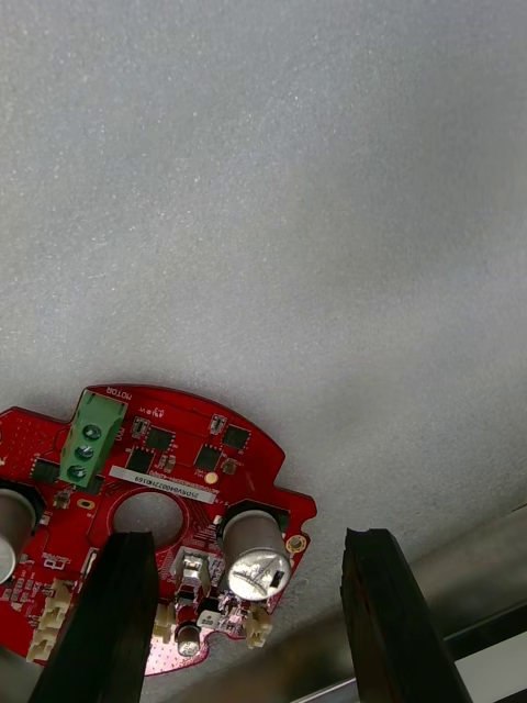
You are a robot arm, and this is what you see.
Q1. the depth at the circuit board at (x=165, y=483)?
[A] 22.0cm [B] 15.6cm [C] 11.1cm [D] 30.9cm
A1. C

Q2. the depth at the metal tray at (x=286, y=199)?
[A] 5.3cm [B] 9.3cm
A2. B

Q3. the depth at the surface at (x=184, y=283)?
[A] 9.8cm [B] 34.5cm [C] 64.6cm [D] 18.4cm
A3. A

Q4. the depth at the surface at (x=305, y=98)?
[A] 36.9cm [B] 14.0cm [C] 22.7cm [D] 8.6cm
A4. D

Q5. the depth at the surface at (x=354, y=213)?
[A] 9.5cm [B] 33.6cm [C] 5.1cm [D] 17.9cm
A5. A

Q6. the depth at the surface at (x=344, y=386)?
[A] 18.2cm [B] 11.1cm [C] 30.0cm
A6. B

